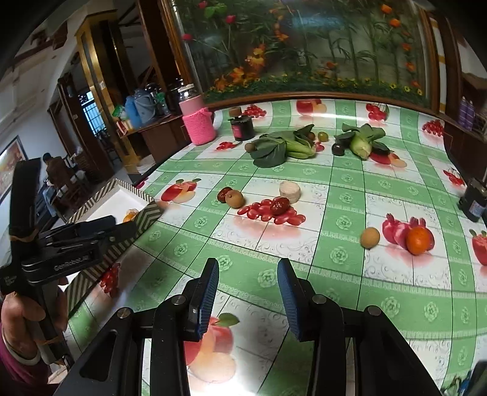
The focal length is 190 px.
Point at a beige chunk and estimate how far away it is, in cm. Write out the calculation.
Location: (289, 190)
Edge pixels: (289, 181), (289, 203)
Size in the image = 203 - 181 = 22 px
True size: about 3.2 cm
Depth = focal length * true size / size in the image = 190 * 3.2 / 22 = 27.6 cm
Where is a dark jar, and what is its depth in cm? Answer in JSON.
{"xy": [242, 127], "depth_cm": 44.4}
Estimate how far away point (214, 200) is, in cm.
30.7
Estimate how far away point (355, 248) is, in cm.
18.7
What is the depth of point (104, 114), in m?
1.527
